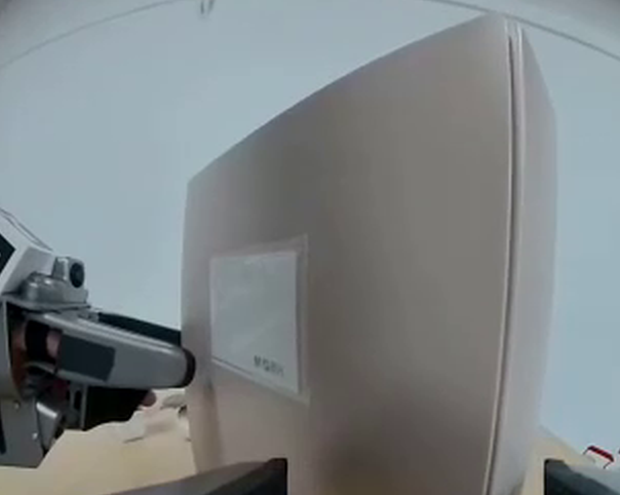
Which is nearest the camera out of point 405,385 and the white label near 257,317?

Point 405,385

Tell me the distance from the viewpoint to point 407,389.

Roughly 6.3 centimetres

Is it the case that point 204,432 is closer to the camera than point 487,477?

No

From the camera, how far is point 450,370?

Roughly 5.5 centimetres

Depth reading at point 354,344?

Roughly 7.7 centimetres

Camera distance of point 358,95?

Roughly 8.7 centimetres

